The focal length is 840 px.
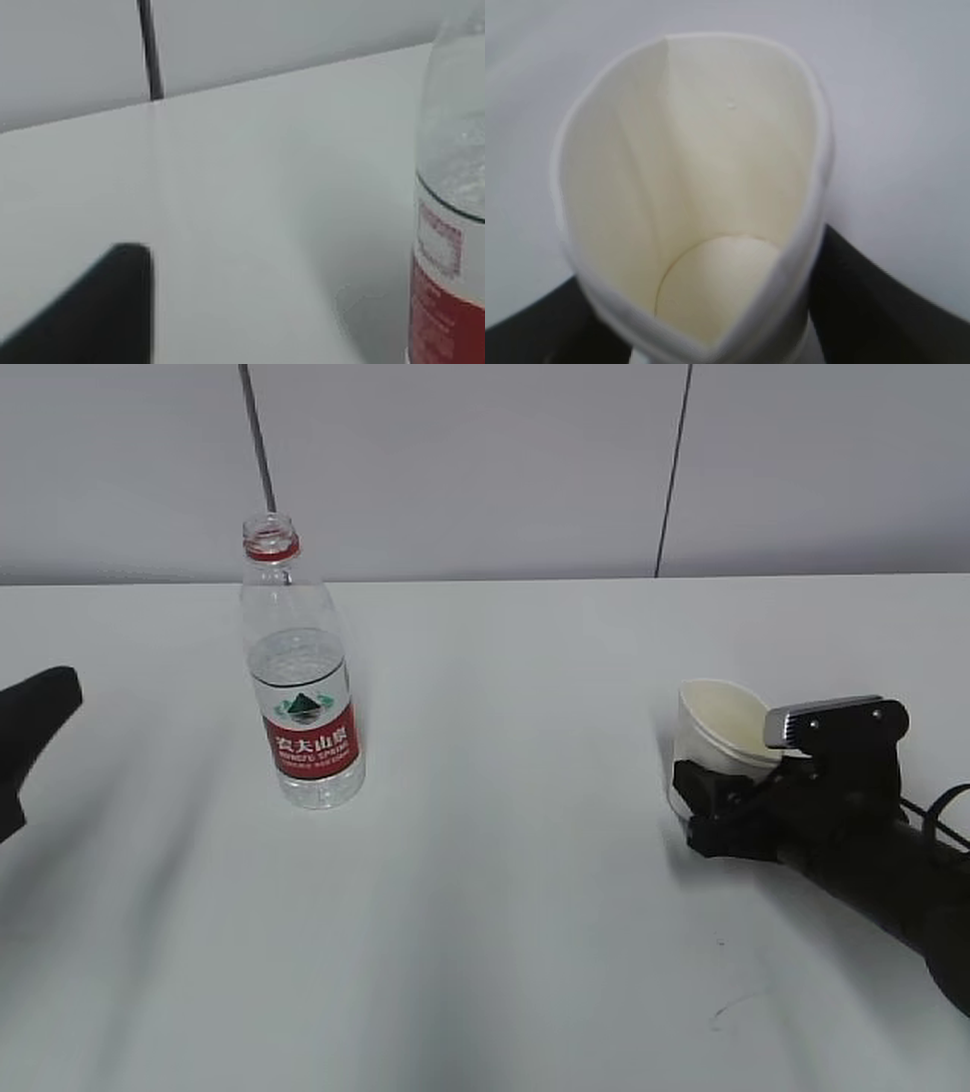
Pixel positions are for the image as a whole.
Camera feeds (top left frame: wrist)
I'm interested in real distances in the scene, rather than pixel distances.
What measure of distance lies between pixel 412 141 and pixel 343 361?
17.1 cm

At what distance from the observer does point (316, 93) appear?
1.798ft

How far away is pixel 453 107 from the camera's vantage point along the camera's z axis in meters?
0.25

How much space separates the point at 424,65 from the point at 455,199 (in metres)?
0.32

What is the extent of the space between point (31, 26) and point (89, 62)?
0.04 m

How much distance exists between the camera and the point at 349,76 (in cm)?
56.1

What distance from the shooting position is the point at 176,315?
15.60 inches

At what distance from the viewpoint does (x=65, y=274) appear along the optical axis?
42.8cm

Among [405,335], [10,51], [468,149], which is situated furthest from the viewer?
[10,51]

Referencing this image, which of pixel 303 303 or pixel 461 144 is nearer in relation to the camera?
pixel 461 144

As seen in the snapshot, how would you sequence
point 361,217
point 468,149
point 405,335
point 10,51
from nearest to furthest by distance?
point 468,149, point 405,335, point 361,217, point 10,51

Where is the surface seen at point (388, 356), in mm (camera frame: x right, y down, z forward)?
(61, 72, 361)

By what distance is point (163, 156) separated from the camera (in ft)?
1.66

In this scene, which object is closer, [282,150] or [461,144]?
[461,144]

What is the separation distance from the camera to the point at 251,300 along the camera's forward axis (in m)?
0.40

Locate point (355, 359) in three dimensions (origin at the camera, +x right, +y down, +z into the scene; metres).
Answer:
(0.048, 0.073, 0.362)

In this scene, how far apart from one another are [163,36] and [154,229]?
15.3 centimetres

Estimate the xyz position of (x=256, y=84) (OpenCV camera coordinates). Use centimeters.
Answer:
(0.9, -6.5, 56.5)

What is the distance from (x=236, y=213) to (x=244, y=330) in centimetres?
8.5

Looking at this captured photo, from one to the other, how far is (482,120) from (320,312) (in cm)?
16.2

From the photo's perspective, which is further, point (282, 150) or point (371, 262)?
point (282, 150)

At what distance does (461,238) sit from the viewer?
265 millimetres

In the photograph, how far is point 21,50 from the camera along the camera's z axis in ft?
1.74
